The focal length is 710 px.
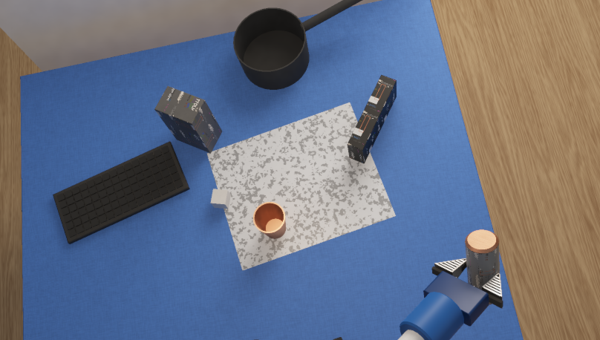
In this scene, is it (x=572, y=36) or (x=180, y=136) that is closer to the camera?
(x=180, y=136)

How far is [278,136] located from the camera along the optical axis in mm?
1645

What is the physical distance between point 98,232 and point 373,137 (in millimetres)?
662

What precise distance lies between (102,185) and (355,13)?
736 millimetres

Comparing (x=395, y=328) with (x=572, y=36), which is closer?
(x=395, y=328)

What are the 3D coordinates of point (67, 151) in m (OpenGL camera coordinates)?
(-0.560, 0.046, -1.701)

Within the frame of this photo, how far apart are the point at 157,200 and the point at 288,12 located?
0.533 meters

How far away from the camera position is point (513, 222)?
96.81 inches

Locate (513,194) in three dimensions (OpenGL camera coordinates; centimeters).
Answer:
(75.1, -8.7, -249.3)

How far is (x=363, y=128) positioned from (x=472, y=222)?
309 mm

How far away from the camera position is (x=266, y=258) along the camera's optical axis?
1544 millimetres

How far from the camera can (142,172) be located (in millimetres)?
1640

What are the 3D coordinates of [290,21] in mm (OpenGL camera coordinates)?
(-22, 354, -1685)

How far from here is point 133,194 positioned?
5.315 ft

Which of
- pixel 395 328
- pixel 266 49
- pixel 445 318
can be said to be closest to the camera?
pixel 445 318

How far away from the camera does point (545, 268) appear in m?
2.390

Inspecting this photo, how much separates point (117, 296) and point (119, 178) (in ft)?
0.898

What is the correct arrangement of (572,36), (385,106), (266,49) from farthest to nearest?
(572,36) → (266,49) → (385,106)

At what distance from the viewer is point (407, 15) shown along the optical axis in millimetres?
1716

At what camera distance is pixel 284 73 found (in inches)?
63.97

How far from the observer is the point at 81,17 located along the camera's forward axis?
5.824 ft

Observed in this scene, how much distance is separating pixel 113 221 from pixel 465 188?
2.603 feet

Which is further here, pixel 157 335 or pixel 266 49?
pixel 266 49
